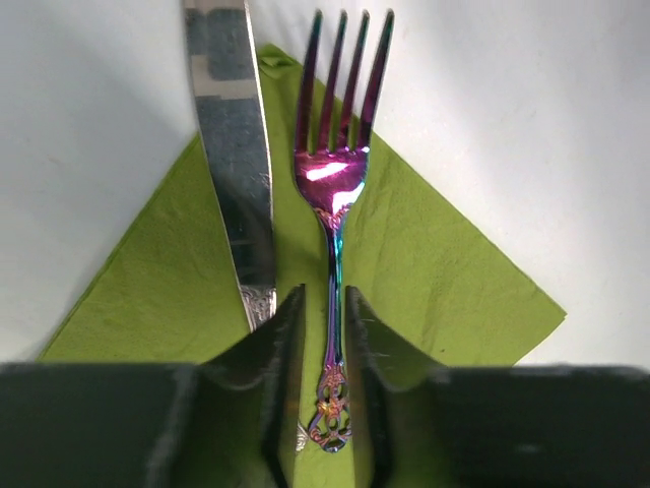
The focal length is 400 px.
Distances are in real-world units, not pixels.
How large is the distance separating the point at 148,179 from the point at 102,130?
19 millimetres

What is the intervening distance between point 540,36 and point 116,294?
6.90 inches

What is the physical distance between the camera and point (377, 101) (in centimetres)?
13.2

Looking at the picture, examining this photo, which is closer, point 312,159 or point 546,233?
point 312,159

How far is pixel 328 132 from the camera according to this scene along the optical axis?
13.1 centimetres

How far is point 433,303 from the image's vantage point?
17.8 centimetres

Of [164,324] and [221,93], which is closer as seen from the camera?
[221,93]

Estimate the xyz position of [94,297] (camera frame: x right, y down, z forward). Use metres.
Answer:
(-0.083, 0.018, 0.140)

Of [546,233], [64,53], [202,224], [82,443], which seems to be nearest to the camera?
[82,443]

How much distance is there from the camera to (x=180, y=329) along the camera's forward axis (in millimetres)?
155

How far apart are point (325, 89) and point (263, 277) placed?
0.07 metres

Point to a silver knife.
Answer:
(239, 153)

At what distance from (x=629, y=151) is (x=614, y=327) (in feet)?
0.36

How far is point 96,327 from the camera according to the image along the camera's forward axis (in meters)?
0.15

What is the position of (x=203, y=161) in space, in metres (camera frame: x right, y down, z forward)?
(-0.040, -0.028, 0.128)

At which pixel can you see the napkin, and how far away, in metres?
[438,264], 0.169 metres

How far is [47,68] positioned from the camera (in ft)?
0.35

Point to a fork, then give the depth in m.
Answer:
[332, 174], 0.135 m

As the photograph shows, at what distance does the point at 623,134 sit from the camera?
0.17 meters

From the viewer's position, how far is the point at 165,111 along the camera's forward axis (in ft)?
0.39
